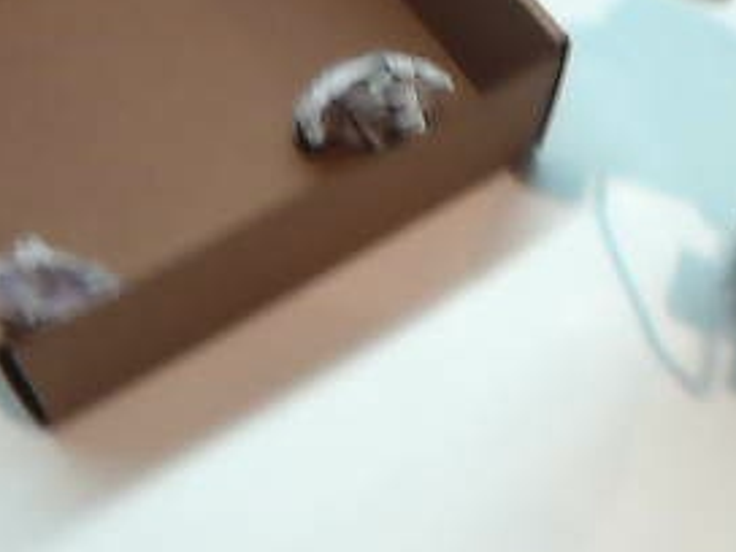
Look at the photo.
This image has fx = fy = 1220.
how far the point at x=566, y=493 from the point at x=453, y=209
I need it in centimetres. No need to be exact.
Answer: 11 centimetres
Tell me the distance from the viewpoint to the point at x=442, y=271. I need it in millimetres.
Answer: 440 millimetres
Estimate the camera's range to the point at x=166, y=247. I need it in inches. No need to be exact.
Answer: 17 inches
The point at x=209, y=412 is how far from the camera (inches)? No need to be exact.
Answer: 16 inches
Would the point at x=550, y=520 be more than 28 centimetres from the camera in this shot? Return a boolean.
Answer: True
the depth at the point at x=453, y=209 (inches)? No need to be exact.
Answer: 18 inches
